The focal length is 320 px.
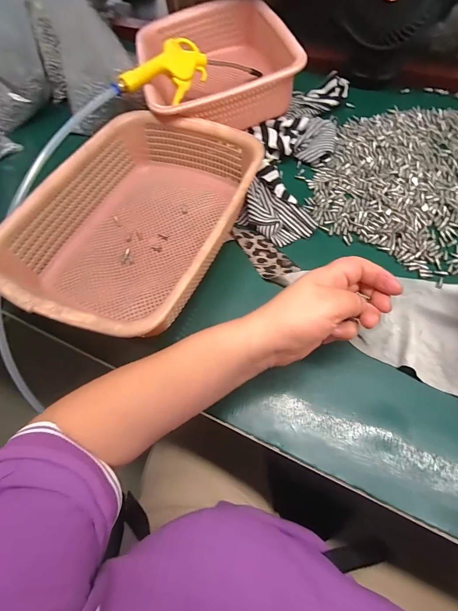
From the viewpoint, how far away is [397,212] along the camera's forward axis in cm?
38.6

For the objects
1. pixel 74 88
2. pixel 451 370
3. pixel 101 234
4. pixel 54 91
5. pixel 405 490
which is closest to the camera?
pixel 405 490

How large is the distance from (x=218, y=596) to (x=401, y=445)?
7.23 inches

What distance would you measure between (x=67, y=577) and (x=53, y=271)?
30.1cm

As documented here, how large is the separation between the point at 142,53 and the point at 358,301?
1.746ft

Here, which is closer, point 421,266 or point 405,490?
point 405,490

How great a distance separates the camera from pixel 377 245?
377 mm

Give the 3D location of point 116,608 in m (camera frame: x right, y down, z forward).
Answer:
(-0.066, 0.178, 0.204)

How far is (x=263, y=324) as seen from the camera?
0.790 ft

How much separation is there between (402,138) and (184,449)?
562 millimetres

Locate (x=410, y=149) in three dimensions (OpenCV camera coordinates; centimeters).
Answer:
(25.9, -22.3, 43.1)

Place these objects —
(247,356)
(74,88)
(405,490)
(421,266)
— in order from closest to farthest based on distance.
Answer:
(247,356)
(405,490)
(421,266)
(74,88)

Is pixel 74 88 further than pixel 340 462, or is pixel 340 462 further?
pixel 74 88

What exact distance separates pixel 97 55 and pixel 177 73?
0.107 meters

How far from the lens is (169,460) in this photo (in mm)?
505

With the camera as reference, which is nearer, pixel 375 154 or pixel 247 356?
pixel 247 356

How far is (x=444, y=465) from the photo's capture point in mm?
275

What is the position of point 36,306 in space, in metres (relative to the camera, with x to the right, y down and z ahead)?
(-0.164, -0.001, 0.283)

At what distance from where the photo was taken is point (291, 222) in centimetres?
39.3

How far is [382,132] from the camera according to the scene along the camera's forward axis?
0.441m

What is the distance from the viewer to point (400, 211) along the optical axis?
1.269ft

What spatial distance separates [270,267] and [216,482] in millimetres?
338

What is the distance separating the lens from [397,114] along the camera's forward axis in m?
0.468
